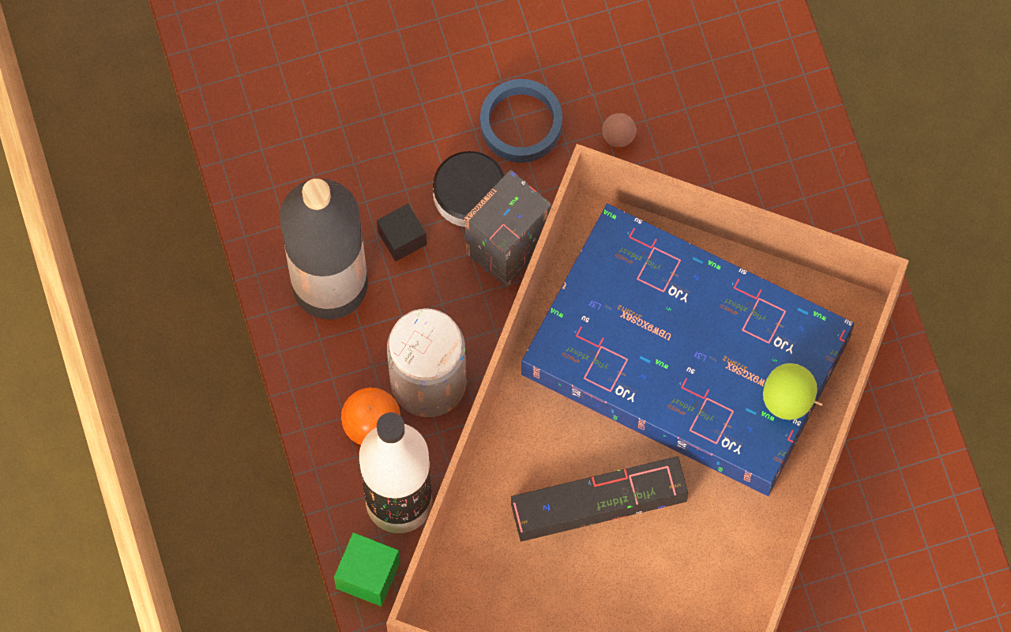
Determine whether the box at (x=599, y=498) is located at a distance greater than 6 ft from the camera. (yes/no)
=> yes
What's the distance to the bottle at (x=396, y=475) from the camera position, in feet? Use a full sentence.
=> Looking through the camera, the bottle at (x=396, y=475) is about 13.8 ft away.
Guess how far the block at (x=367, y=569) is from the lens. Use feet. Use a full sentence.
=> The block at (x=367, y=569) is at a depth of 14.2 ft.
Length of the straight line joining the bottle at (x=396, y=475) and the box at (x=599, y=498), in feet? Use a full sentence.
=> The distance from the bottle at (x=396, y=475) to the box at (x=599, y=498) is 0.9 ft.
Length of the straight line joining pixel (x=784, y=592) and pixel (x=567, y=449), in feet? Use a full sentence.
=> Measured point to point, pixel (x=784, y=592) and pixel (x=567, y=449) are 1.1 ft apart.
